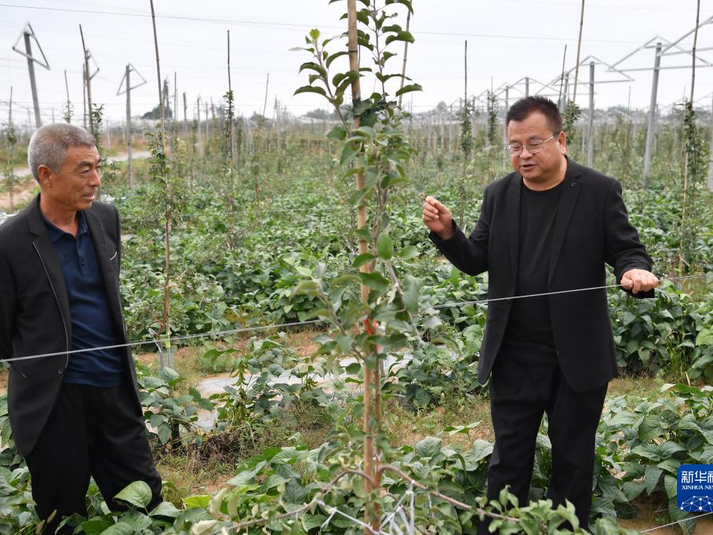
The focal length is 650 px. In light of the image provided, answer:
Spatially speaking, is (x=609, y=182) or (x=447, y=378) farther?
(x=447, y=378)

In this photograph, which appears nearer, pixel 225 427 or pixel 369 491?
pixel 369 491

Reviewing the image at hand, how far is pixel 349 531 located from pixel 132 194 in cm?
1493

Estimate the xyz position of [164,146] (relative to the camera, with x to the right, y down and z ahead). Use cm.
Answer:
(-174, -110, 588)

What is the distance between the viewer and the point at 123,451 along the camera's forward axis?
2.57m

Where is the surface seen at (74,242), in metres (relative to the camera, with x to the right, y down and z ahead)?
(-1.06, -0.09, 2.45)

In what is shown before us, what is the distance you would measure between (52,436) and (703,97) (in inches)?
1092

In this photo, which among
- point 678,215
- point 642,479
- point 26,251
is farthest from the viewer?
point 678,215

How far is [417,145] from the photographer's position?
17811 millimetres

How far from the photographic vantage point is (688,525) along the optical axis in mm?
3019

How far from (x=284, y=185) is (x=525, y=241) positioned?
14.0 m

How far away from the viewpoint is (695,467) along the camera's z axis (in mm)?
3055

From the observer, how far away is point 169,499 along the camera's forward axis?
10.6ft

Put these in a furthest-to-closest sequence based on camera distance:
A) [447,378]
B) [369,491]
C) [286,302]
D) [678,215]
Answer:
[678,215]
[286,302]
[447,378]
[369,491]

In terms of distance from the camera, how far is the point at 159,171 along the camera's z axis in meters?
5.64

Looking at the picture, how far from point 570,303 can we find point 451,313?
3.63 meters

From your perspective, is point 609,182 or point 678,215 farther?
point 678,215

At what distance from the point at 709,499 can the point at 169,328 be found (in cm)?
398

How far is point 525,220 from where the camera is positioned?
251 cm

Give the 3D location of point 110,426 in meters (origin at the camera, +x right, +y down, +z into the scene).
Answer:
(-0.96, 0.62, 2.55)

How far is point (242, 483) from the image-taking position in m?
2.76

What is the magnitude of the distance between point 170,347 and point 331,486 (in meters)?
3.73

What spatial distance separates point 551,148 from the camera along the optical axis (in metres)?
2.38
